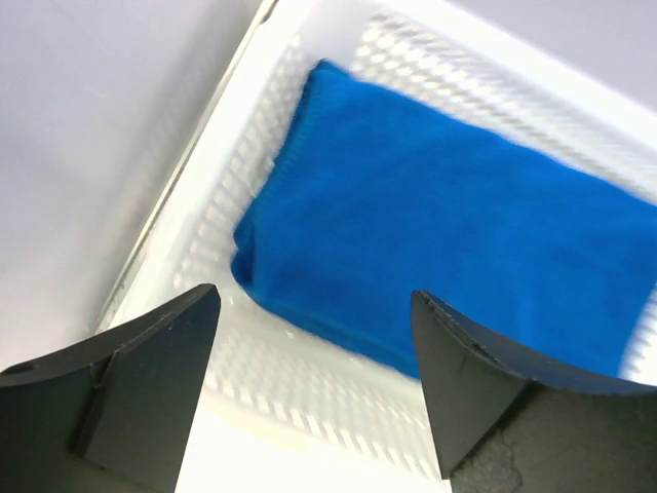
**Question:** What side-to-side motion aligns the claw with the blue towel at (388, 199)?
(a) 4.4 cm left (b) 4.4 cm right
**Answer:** b

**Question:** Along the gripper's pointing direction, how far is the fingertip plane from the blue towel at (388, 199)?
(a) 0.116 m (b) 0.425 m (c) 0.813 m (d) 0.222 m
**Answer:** a

